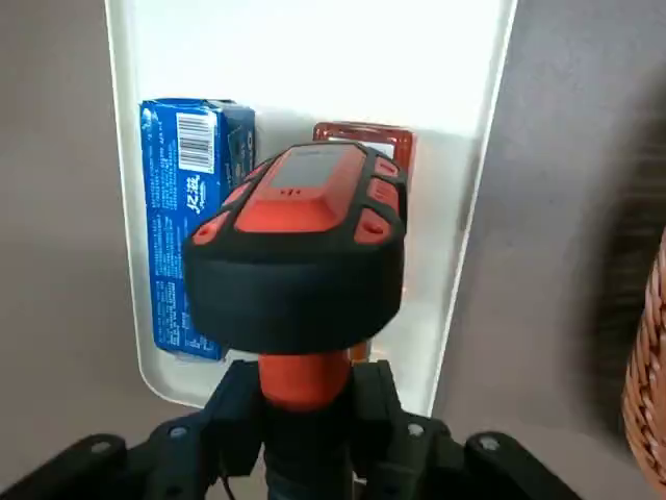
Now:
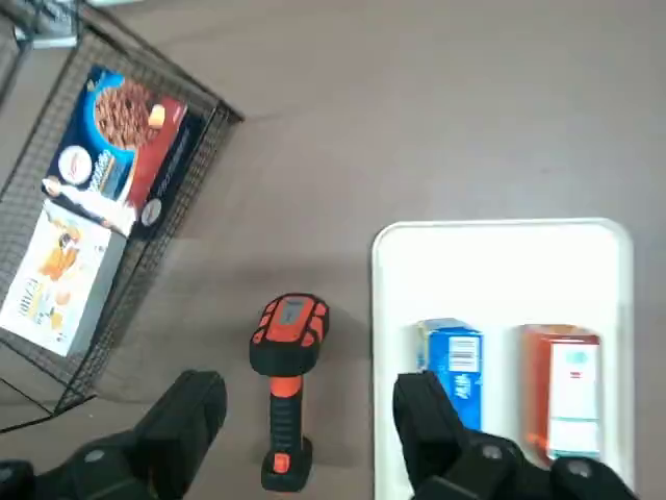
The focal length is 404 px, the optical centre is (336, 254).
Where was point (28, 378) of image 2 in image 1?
out of view
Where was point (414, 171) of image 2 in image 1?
out of view
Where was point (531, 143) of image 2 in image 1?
out of view
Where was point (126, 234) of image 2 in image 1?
out of view
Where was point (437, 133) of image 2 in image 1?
out of view
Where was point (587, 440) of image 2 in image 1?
hidden
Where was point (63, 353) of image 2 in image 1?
out of view
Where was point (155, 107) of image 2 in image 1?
out of view
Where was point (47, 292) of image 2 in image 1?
out of view
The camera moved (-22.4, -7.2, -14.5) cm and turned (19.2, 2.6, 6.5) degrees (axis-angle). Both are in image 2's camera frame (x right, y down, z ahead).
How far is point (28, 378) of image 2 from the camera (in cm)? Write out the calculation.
Match in image 1: out of view, so can't triangulate
Estimated depth ≈ 51.9 cm
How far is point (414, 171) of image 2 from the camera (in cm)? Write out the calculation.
Match in image 1: out of view, so can't triangulate
Estimated depth ≈ 45.0 cm
